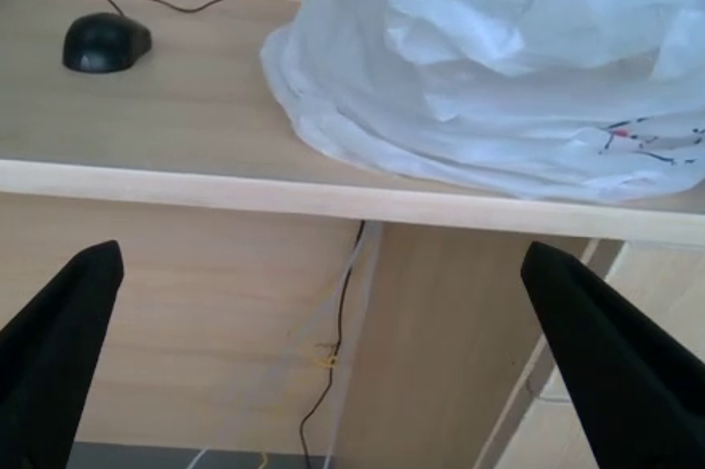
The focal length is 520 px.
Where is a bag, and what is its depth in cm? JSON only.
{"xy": [535, 90], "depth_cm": 22.4}
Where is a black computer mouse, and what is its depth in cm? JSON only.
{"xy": [108, 39], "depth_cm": 37.2}
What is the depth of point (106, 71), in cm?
37.5
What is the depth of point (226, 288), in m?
0.886
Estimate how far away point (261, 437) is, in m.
1.123
